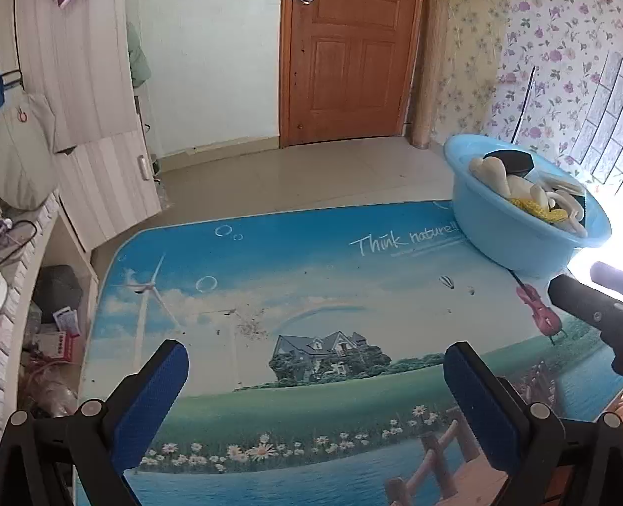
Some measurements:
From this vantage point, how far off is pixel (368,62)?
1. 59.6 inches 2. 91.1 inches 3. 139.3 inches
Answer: 1
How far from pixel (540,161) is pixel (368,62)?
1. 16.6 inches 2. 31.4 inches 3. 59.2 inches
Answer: 3
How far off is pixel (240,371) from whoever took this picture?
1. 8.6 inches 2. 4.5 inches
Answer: 1
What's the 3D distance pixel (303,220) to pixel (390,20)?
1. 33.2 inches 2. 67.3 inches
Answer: 2
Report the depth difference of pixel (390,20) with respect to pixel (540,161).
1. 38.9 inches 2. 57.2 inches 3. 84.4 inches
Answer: 1
